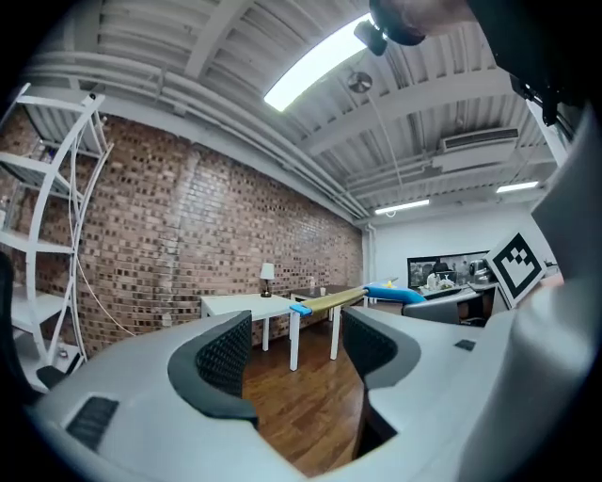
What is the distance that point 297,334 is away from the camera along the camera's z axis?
1.289 metres

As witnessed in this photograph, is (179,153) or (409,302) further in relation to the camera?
(179,153)

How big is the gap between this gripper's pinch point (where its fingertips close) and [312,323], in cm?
269.3

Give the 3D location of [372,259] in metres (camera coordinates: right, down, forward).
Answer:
(2.258, 0.626, 4.122)

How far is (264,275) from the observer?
1.514 m

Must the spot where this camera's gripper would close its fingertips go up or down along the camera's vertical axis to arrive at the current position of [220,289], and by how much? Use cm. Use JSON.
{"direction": "down", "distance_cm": 46.7}

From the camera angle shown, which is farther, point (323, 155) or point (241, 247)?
point (323, 155)

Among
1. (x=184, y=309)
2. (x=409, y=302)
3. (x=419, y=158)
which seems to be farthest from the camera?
(x=419, y=158)

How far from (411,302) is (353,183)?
295.0 cm

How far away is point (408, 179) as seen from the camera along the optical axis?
225.2 cm

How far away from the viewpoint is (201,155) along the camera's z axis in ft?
4.091

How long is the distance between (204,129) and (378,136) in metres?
2.381

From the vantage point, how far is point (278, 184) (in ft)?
6.798

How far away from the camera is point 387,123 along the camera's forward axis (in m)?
1.451

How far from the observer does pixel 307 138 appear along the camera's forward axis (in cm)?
183.8

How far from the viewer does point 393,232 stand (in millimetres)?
4011

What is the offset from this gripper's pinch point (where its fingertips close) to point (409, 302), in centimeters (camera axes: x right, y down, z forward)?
(14.9, 3.7, 5.3)

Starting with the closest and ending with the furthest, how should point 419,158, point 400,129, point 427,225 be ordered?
point 400,129
point 419,158
point 427,225

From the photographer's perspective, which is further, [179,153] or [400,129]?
[400,129]

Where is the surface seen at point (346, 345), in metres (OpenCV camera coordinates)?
(0.039, 0.088, 0.099)

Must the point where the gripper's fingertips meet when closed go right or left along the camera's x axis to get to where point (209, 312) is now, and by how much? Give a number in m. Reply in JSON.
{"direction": "left", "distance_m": 0.698}

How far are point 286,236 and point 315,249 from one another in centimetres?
73.3

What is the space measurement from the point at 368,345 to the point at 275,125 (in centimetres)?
233.6

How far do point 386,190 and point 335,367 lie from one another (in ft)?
10.312

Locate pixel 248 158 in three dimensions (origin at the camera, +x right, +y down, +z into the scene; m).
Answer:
(-0.681, -1.087, 1.705)

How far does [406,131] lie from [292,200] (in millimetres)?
2095

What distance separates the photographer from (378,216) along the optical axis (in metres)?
3.793
